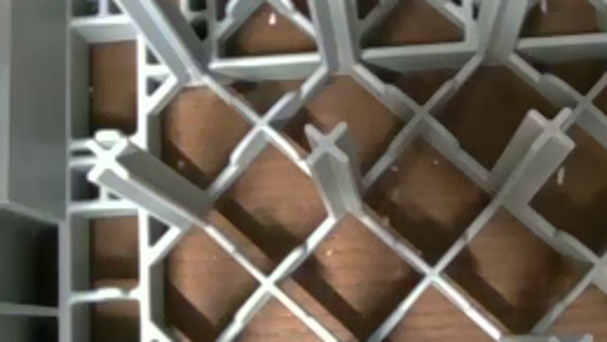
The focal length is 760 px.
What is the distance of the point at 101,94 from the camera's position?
0.934ft

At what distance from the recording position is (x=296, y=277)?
0.259 metres

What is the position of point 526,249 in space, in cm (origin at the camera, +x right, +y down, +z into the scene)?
(7.5, 2.6, 24.9)

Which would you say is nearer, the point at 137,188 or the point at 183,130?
the point at 137,188

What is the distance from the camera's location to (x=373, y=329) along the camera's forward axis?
252 millimetres

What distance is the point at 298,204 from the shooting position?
0.265 m

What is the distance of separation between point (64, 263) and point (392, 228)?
4.32 inches

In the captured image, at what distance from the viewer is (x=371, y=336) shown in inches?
9.65

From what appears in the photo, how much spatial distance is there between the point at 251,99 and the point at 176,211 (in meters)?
0.062

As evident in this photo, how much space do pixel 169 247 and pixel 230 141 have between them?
43mm

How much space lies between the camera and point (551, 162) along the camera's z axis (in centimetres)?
18.6

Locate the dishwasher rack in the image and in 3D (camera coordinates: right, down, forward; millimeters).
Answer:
(390, 293), at (30, 42, 253)

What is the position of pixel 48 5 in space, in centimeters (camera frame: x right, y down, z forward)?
(-8.4, -5.4, 26.5)

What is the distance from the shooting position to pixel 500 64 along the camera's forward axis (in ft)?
0.859

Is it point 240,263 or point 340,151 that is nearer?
point 340,151

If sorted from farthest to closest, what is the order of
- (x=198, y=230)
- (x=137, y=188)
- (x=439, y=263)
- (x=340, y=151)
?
(x=198, y=230) > (x=439, y=263) > (x=137, y=188) > (x=340, y=151)

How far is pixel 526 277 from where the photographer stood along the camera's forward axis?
0.247 meters

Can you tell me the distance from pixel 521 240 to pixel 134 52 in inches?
6.03
